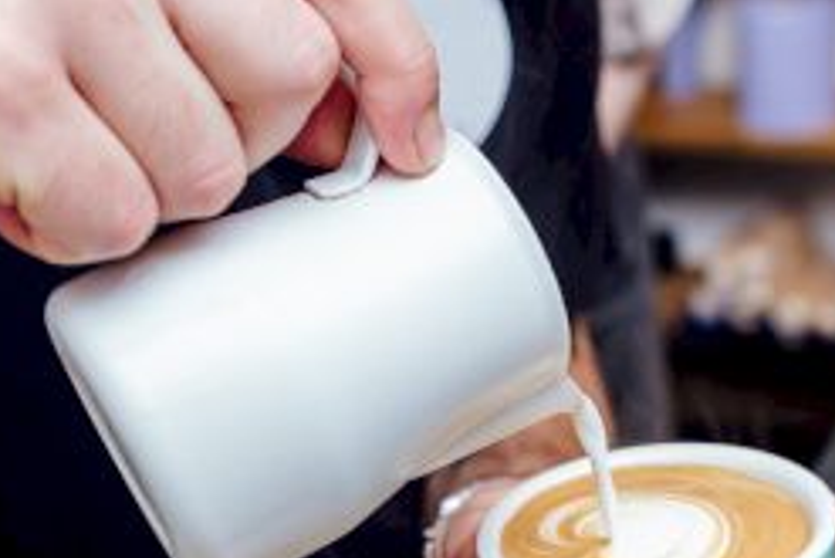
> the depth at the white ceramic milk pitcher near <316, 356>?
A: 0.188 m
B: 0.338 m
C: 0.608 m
C
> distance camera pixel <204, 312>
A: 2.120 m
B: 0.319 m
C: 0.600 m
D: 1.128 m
C
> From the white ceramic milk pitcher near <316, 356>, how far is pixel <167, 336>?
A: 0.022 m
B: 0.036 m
B
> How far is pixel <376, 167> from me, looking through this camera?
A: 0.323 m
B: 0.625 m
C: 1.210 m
B
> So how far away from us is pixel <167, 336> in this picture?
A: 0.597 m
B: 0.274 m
A
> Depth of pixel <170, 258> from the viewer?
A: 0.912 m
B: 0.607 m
B
